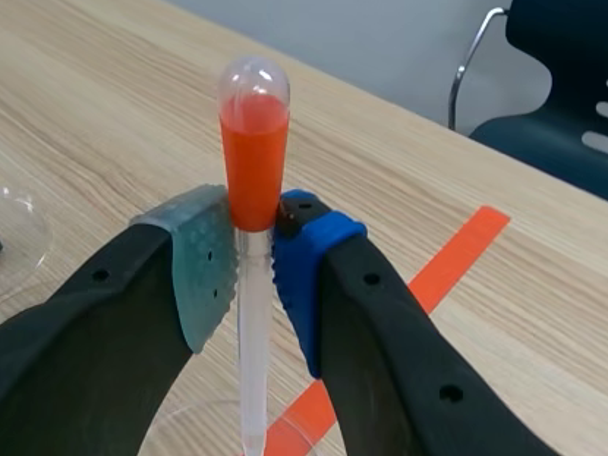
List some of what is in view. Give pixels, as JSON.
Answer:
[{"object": "clear plastic dropper", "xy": [252, 157]}]

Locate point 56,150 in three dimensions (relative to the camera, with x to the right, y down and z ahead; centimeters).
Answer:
(-16.8, -5.3, 38.7)

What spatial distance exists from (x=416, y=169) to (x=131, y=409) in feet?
1.073

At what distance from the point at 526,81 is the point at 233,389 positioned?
0.876 m

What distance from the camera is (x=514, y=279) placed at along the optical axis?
0.323 m

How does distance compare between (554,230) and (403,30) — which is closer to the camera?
(554,230)

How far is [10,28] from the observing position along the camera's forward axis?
510mm

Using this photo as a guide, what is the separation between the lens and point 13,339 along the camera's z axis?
6.2cm

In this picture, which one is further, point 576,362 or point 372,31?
point 372,31

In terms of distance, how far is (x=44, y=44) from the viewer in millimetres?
493

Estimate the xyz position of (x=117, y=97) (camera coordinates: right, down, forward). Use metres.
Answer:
(-0.144, -0.101, 0.438)

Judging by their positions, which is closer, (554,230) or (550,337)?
(550,337)

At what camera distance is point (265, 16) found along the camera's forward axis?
1004 millimetres

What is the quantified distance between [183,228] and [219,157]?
304mm

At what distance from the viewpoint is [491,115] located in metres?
1.032

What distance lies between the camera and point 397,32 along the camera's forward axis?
976 mm

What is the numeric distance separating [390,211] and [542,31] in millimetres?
623

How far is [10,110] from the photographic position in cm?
41.7
